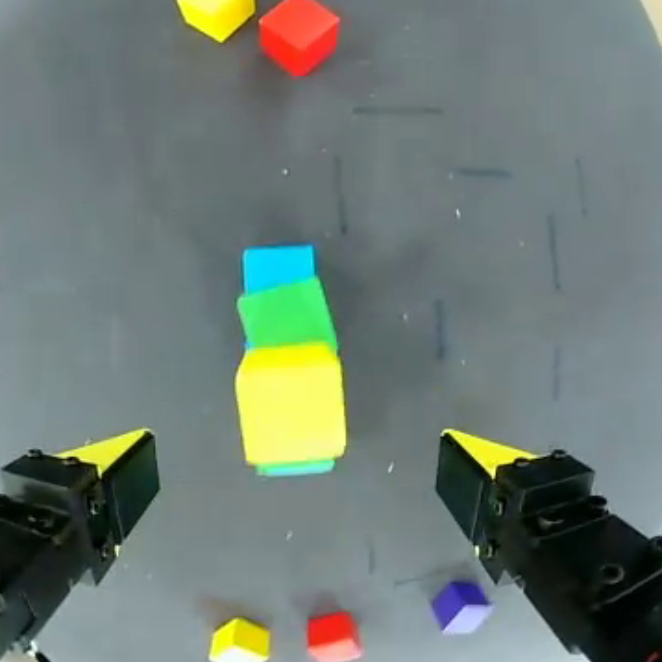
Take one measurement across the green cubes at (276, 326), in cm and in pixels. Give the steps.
Real size ≈ 3.0 cm
Edge pixels: (246, 335), (328, 312)
Apparent size = √((328 - 246)² + (335 - 312)²) = 85 px
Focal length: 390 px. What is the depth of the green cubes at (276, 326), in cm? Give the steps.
Depth = focal length · real size / apparent size = 390 · 3.0 / 85 = 13.8 cm
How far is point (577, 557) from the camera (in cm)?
4.3
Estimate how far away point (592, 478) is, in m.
0.061
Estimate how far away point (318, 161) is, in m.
0.191
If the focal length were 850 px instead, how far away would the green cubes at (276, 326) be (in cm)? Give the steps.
Depth = focal length · real size / apparent size = 850 · 3.0 / 85 = 30.0 cm
